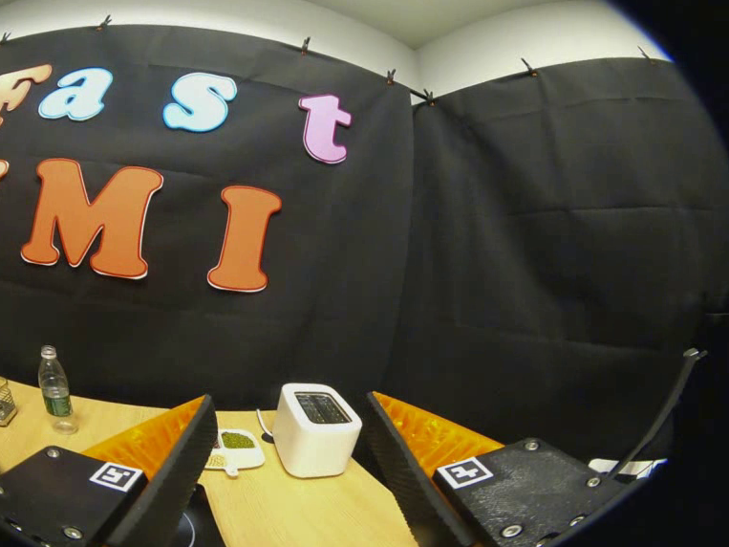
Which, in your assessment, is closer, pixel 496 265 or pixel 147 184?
pixel 147 184

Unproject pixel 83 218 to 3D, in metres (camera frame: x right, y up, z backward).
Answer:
(-0.606, 0.139, -0.451)

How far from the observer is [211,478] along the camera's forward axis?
0.37 metres

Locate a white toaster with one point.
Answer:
(316, 416)

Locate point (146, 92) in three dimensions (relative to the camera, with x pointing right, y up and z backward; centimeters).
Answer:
(-50.9, 53.1, -49.2)

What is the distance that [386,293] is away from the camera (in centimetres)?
93.0

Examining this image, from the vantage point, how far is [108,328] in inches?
20.19

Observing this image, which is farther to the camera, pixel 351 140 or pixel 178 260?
pixel 351 140

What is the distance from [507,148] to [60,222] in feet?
3.92

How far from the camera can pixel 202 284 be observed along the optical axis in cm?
63.2

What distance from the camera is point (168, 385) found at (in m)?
0.60

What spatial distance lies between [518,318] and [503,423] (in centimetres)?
32.0

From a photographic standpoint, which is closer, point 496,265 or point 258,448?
point 258,448

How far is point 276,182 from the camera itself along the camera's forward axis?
713mm

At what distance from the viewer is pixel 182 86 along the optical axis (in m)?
0.55

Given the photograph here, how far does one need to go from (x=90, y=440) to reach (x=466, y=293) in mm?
992

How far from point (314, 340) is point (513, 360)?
54.7cm

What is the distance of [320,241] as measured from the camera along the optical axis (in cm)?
79.4
